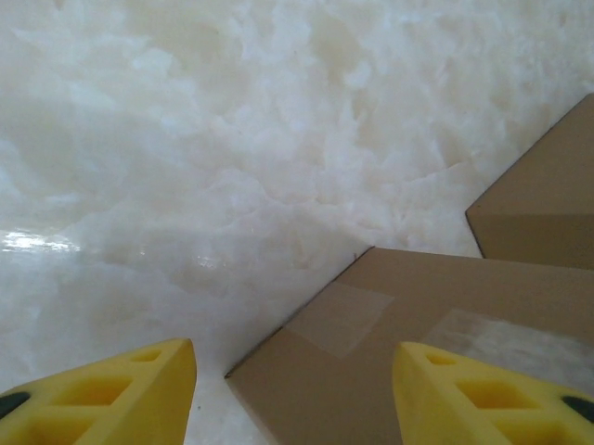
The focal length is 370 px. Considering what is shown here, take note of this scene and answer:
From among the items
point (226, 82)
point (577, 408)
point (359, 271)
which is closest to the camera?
point (577, 408)

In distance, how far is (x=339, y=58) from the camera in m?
0.245

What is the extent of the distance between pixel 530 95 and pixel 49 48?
38.2 centimetres

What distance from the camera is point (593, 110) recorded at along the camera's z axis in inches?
13.40

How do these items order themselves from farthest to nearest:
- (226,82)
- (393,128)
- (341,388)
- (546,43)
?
(546,43), (393,128), (226,82), (341,388)

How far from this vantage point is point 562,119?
358 mm

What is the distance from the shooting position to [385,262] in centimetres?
22.9

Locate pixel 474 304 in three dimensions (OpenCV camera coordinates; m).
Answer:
(0.079, 0.034, 0.156)

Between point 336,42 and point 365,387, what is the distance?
212mm

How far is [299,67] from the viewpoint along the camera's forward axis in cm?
23.2

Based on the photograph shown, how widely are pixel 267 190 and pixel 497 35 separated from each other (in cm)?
26.0

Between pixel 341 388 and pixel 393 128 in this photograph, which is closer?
pixel 341 388

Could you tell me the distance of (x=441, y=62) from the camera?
0.942 ft

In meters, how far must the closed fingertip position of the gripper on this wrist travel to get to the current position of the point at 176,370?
0.029

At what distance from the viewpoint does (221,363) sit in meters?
0.215

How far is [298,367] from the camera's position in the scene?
18.1 cm

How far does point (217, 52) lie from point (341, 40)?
88mm

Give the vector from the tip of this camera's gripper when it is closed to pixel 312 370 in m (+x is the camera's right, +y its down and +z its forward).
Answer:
(0.009, 0.035, 0.080)

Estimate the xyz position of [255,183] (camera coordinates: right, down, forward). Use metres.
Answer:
(-0.021, -0.026, 0.221)

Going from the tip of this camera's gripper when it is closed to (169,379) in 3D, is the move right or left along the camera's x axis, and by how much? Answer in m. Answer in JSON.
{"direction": "left", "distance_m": 0.026}

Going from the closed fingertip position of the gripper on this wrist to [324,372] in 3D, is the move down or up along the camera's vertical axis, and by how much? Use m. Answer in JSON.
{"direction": "down", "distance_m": 0.033}

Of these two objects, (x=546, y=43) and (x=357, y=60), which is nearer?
(x=357, y=60)

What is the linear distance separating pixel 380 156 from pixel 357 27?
9.0 centimetres

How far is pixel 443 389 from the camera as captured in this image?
6.7 cm

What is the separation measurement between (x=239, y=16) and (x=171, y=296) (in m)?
0.167

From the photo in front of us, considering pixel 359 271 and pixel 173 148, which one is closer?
pixel 173 148

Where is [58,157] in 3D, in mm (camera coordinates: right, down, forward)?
(-113, -33, 176)
